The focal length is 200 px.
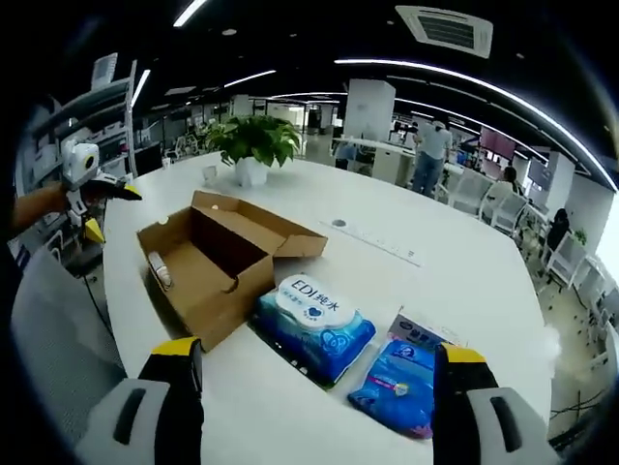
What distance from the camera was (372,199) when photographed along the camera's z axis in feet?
2.498

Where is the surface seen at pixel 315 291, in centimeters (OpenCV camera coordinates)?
(-0.4, 5.6, 26.8)

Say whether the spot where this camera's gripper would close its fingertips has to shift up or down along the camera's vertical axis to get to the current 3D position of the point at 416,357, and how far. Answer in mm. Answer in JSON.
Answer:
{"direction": "down", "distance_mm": 73}

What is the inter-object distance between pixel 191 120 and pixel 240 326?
728.6 cm

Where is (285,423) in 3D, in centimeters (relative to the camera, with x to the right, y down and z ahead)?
(-3.9, 20.3, 17.1)

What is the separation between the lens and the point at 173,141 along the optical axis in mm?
4522

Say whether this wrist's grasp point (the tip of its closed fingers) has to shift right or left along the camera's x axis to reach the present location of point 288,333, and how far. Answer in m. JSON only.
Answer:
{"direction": "left", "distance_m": 0.049}

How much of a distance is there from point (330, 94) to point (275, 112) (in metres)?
1.847

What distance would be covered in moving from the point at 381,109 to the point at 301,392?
18.923 feet

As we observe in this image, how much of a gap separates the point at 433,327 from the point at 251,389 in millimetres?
249

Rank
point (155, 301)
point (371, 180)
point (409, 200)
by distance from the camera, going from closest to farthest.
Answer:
1. point (155, 301)
2. point (409, 200)
3. point (371, 180)

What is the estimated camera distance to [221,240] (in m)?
0.358

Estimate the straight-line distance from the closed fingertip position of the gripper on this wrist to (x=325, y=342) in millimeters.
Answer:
97

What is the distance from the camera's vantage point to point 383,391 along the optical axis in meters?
0.179

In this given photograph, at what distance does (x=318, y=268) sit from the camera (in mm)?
406

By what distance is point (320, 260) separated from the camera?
16.86 inches

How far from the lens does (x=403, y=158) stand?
2.818 metres

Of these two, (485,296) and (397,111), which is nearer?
(485,296)

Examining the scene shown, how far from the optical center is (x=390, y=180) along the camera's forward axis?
9.861ft

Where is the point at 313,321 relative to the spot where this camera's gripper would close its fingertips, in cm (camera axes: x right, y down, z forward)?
(-1.7, 2.6, 9.5)

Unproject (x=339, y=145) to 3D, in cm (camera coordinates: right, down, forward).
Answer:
(43.5, -215.2, 386.3)

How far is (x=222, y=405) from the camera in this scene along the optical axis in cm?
17.6

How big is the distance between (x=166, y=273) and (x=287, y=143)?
1.979 feet

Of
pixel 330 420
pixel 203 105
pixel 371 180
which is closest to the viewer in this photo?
pixel 330 420

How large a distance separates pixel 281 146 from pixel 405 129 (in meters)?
5.432

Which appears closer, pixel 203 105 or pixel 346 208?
pixel 346 208

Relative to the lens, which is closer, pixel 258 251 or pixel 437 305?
pixel 258 251
